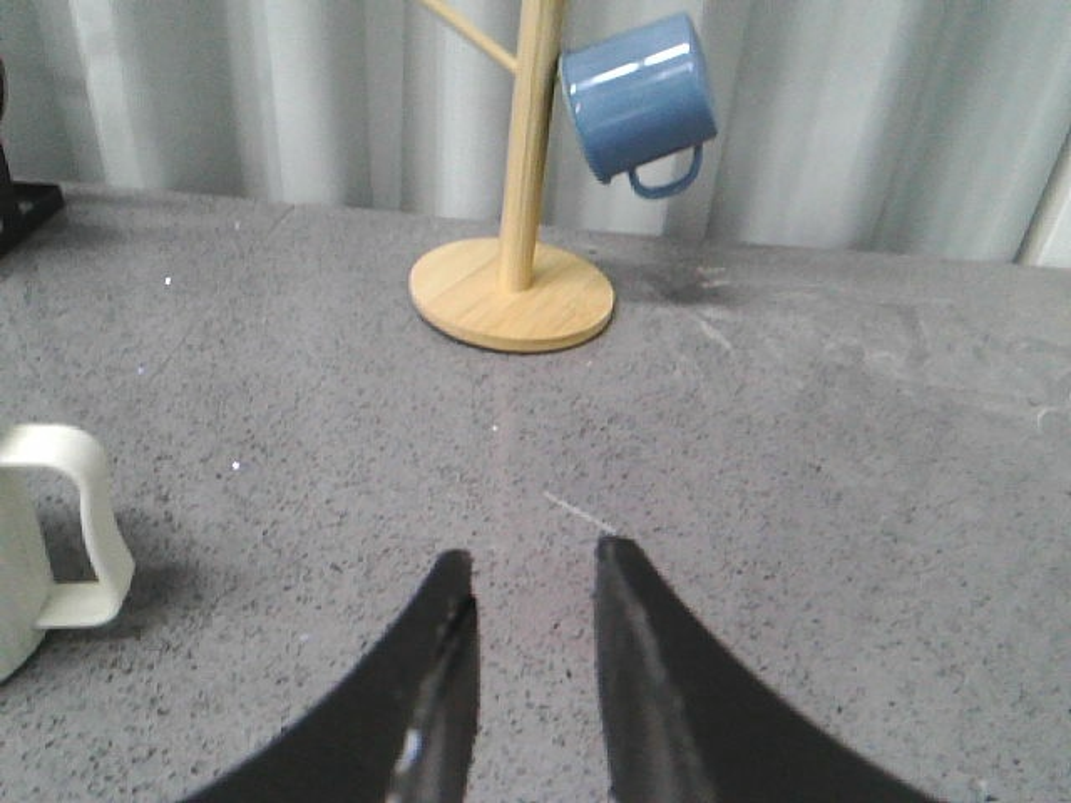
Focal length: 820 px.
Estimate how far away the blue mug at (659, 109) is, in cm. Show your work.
Actual span: about 6.8 cm
Edges: (577, 139), (710, 92)
Span in pixels = sqrt((710 - 577)^2 + (139 - 92)^2) = 141 px
Depth = focal length * actual span / span in pixels = 820 * 6.8 / 141 = 39.5 cm
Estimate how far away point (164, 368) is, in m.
0.428
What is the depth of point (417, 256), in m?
0.560
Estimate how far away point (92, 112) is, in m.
0.604
